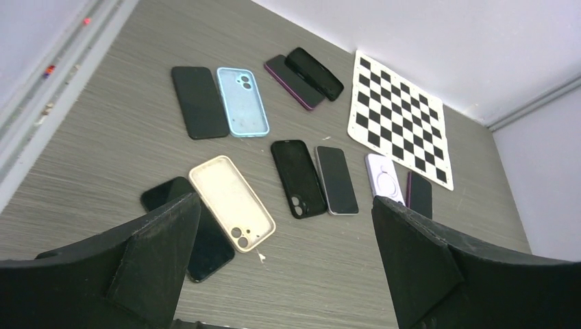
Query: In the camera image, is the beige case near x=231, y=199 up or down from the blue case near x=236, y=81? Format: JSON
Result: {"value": "down"}
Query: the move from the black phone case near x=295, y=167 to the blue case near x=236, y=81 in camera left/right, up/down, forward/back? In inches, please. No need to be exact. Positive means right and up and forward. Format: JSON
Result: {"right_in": -5, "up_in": 7, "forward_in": 1}
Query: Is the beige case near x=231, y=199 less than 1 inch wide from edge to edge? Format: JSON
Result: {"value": false}
